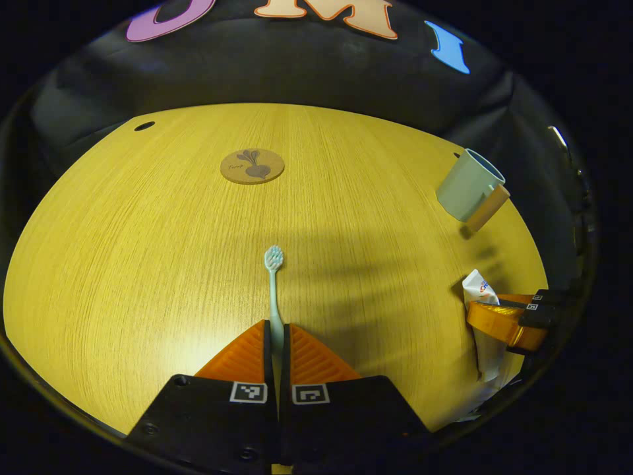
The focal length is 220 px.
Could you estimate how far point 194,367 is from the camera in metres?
0.109

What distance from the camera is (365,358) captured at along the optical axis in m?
0.143

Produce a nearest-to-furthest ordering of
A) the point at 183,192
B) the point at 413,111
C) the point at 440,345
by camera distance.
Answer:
the point at 440,345 → the point at 183,192 → the point at 413,111

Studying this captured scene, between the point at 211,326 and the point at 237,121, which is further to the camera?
the point at 237,121

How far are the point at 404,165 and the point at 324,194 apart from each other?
199 millimetres

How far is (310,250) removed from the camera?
19.5 centimetres

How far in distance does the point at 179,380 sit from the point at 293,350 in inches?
2.61

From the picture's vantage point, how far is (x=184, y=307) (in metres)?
0.136

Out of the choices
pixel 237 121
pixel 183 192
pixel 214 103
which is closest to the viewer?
pixel 183 192

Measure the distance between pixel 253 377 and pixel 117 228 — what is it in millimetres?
228

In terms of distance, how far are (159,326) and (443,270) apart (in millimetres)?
293

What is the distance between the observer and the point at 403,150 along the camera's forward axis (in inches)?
15.17

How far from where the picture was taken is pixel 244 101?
0.423 metres

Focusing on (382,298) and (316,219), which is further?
(316,219)

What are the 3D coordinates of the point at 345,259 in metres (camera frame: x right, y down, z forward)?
(0.027, 0.023, 0.196)

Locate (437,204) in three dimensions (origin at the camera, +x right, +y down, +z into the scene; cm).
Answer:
(19.1, -5.9, 28.9)

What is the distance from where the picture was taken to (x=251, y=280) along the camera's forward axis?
165 millimetres

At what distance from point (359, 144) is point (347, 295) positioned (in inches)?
12.26

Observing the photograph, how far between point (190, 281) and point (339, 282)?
0.423ft

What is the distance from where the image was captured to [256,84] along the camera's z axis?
380 millimetres

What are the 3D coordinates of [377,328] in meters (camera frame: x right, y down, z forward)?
(0.055, 0.087, 0.161)

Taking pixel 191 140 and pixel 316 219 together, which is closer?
pixel 316 219

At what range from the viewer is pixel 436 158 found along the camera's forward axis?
1.365ft
